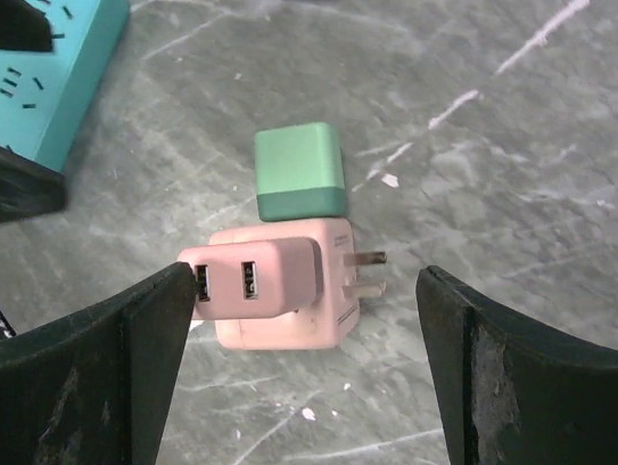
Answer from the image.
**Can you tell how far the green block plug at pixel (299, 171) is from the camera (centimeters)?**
21.6 cm

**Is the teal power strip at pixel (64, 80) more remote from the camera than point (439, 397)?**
Yes

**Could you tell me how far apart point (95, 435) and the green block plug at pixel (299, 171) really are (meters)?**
0.150 m

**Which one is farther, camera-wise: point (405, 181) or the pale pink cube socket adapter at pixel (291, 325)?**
Point (405, 181)

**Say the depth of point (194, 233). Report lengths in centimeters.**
26.9 cm

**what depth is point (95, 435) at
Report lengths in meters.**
0.088 m

